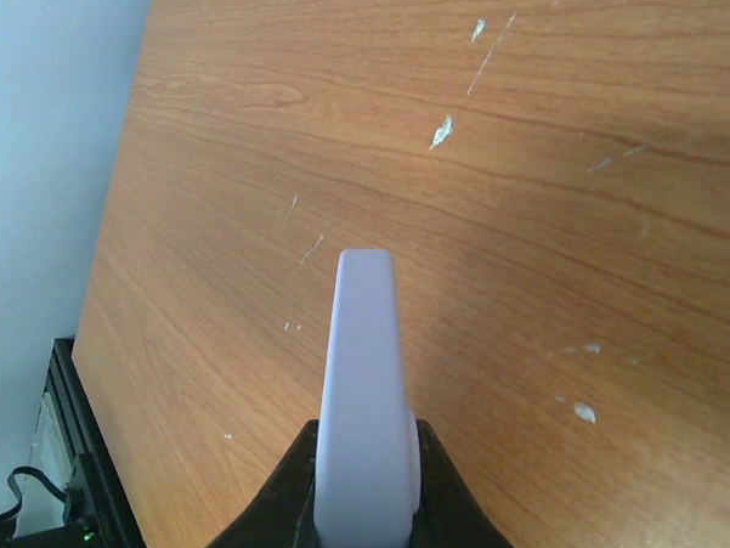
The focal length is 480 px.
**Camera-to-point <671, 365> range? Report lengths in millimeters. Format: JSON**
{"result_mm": 120}

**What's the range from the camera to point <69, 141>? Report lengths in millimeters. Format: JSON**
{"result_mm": 527}

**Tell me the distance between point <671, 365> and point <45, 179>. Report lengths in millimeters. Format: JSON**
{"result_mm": 611}

